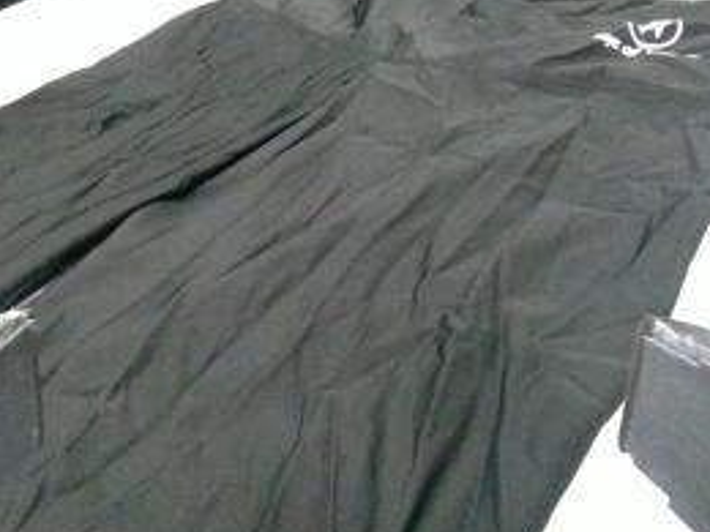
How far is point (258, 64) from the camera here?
34.0cm

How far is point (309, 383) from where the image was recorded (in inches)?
7.09

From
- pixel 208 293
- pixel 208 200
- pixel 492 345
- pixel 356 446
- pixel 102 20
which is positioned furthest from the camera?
pixel 102 20

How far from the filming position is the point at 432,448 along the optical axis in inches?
6.38

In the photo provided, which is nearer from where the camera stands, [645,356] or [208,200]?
[645,356]

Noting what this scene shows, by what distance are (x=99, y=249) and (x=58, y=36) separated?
0.977ft

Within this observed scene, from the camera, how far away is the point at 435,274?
0.209m

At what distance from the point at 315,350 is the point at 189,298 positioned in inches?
2.13

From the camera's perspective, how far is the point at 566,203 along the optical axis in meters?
0.229

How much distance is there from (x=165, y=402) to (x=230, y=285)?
0.170 ft

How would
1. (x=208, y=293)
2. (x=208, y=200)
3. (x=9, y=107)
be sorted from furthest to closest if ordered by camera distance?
(x=9, y=107) > (x=208, y=200) > (x=208, y=293)

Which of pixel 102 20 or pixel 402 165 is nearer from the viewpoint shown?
pixel 402 165

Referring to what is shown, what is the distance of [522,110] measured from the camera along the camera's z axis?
0.272 m

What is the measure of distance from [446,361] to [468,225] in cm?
6.3

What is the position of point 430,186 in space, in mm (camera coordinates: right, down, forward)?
(28, -31, 242)

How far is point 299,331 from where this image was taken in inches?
7.69

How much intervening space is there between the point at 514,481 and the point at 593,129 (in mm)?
160

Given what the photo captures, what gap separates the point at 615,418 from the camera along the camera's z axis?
165mm

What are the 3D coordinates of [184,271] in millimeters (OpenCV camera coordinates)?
(-66, 2, 221)

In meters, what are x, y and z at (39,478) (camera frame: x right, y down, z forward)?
(-0.094, 0.064, 0.163)

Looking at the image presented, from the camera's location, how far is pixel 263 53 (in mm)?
351

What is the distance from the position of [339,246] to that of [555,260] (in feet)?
0.242

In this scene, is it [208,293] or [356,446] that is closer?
[356,446]
